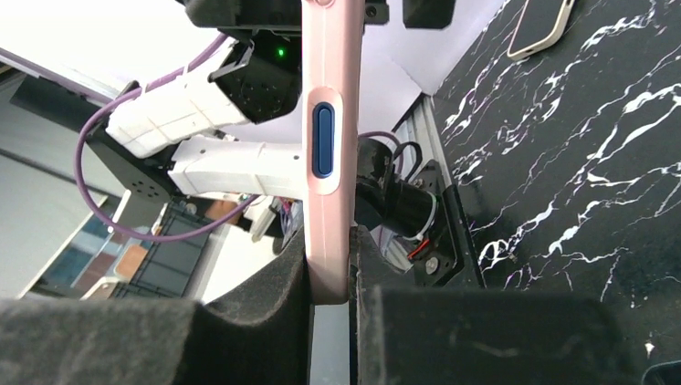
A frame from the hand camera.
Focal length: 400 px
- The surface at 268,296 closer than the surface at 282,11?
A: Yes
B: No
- A: Yes
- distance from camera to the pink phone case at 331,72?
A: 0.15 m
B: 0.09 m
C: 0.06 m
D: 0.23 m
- B: 0.09 m
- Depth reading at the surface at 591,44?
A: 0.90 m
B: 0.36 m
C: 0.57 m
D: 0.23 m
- B: 0.36 m
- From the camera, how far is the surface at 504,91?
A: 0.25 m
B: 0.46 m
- B: 0.46 m
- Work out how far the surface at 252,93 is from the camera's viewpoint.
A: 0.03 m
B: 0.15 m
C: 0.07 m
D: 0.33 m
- D: 0.33 m
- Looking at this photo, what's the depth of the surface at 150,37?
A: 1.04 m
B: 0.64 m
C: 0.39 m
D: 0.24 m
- B: 0.64 m
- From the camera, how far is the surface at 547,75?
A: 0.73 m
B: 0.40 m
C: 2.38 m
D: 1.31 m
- B: 0.40 m
